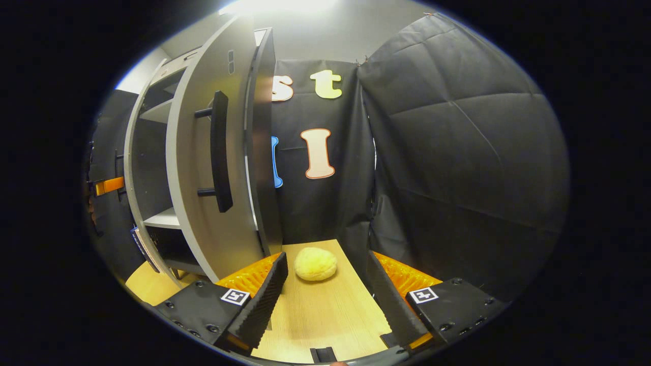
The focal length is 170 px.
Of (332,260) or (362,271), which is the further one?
(362,271)

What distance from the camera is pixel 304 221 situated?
95.7 centimetres

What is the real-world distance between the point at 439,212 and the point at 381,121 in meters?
0.595

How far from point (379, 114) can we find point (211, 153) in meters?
0.880

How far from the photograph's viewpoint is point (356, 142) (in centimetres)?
96.3

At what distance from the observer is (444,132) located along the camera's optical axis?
40.1 cm

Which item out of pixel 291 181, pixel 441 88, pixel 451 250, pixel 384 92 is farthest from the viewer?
pixel 291 181

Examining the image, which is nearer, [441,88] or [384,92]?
[441,88]

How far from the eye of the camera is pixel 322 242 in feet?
2.965

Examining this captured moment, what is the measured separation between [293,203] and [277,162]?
0.279 m

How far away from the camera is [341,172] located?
0.987 meters

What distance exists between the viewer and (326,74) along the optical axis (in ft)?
2.922

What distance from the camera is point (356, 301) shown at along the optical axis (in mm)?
401

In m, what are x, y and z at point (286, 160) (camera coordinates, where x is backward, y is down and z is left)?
(-0.888, -0.164, 0.221)

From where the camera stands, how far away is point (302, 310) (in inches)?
14.50

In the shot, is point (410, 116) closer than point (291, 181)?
Yes

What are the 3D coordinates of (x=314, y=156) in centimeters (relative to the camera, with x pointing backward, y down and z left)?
(-93.1, -20.0, 6.7)

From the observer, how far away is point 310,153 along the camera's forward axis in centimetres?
92.3

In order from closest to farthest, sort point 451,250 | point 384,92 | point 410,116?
point 451,250 < point 410,116 < point 384,92

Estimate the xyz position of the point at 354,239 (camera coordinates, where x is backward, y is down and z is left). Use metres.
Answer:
(-1.017, 0.393, -0.184)

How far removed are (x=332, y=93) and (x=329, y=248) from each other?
1.066 metres

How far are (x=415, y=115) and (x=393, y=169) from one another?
32.9cm

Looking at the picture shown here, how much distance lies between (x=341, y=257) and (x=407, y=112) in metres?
0.783
